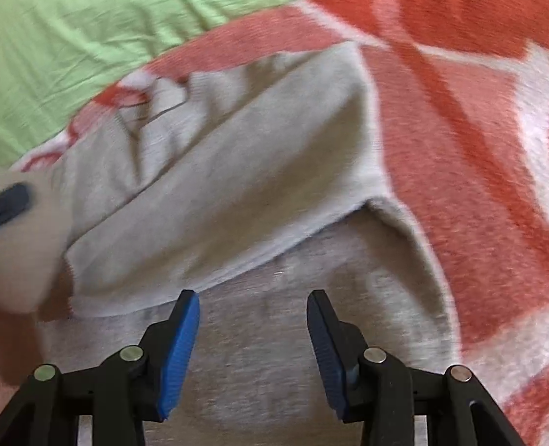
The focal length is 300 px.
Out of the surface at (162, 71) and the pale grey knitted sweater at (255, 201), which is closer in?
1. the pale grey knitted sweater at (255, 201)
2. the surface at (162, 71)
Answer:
1. the pale grey knitted sweater at (255, 201)
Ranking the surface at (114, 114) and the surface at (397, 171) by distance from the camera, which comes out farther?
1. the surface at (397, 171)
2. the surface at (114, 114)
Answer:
2. the surface at (114, 114)
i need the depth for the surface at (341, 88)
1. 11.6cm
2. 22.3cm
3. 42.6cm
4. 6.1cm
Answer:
2. 22.3cm
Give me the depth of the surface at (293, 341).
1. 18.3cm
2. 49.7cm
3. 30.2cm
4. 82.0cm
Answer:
1. 18.3cm
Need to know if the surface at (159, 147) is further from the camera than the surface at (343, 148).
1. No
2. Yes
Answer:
2. Yes
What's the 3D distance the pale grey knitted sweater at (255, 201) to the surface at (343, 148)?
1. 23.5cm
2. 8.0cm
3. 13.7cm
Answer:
2. 8.0cm
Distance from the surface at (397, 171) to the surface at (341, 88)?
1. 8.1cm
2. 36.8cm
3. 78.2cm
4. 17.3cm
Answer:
1. 8.1cm
